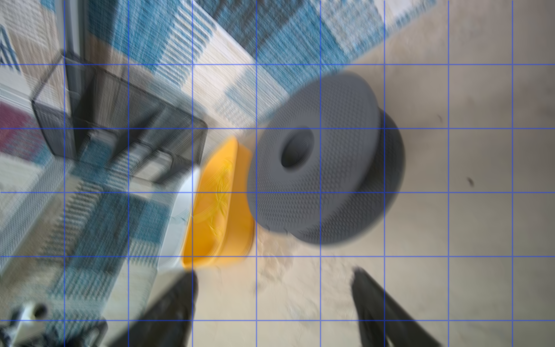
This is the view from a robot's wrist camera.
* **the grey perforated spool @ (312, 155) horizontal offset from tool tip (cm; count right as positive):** 4.5
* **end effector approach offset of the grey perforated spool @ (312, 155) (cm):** 14.1
